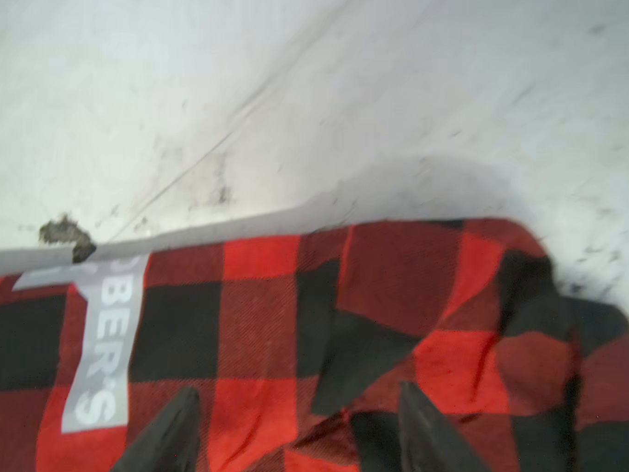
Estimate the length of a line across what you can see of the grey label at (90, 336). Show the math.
Actual size ≈ 7.3 cm
Opposite edges: (80, 264), (104, 428)
Size in the image = √((104 − 80)² + (428 − 264)²) = 166 px
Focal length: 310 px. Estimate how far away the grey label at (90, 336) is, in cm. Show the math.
Distance from the camera = focal length × actual size / size in the image = 310 × 7.3 / 166 = 13.6 cm
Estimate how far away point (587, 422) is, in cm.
14.3
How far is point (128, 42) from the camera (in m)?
0.150
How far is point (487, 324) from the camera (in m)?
0.146
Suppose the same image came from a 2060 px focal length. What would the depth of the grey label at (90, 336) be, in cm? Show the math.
Distance from the camera = focal length × actual size / size in the image = 2060 × 7.3 / 166 = 90.6 cm
